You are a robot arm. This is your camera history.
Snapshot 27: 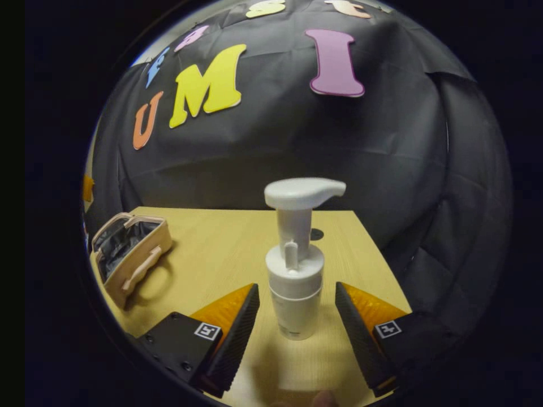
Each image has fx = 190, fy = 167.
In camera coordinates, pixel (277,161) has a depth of 59.4 cm.
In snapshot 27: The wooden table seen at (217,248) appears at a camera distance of 41.9 cm.
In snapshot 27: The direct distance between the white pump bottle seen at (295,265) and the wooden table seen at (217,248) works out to 33.9 cm.
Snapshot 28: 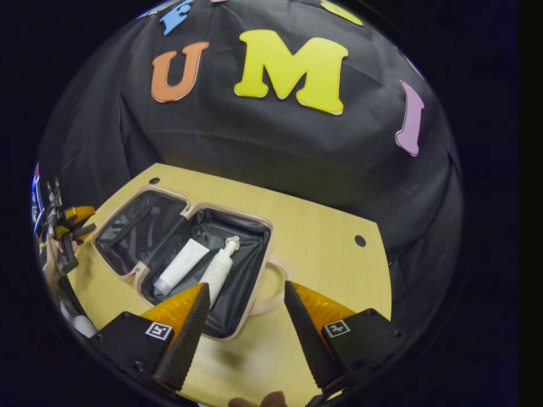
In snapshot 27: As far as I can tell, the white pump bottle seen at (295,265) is 12.2 cm from the camera.
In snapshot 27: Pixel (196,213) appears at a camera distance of 66.0 cm.
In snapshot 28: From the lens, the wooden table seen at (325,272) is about 43.5 cm away.
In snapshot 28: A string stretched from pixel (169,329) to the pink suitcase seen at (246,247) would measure 36.3 cm.
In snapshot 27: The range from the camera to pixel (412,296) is 54.4 cm.
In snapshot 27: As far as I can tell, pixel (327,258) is 36.5 cm from the camera.
